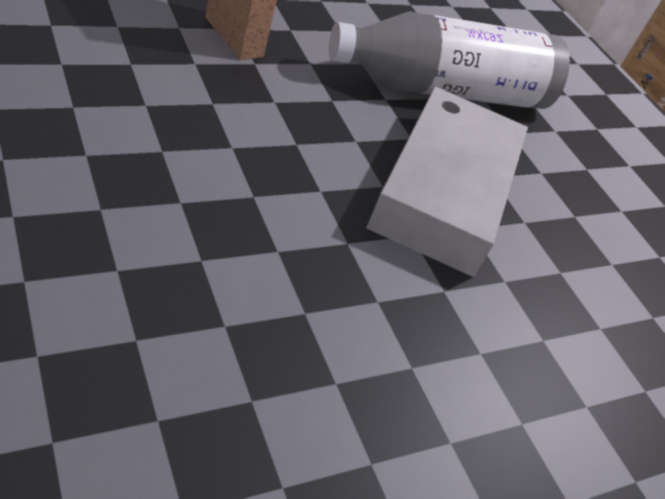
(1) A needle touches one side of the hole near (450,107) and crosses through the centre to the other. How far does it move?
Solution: approx. 1.5 cm
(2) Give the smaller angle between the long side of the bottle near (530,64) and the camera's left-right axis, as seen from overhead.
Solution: approx. 10 deg
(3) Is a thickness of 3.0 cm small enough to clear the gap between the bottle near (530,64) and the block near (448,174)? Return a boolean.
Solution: false
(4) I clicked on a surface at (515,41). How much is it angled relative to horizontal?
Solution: approx. 17 deg
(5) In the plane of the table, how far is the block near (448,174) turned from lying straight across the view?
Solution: approx. 70 deg
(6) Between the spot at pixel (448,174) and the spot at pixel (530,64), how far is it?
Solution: approx. 16.3 cm
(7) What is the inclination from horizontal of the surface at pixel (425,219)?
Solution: approx. 89 deg
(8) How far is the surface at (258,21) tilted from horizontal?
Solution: approx. 90 deg
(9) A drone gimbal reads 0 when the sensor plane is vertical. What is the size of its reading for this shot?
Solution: approx. 44 deg
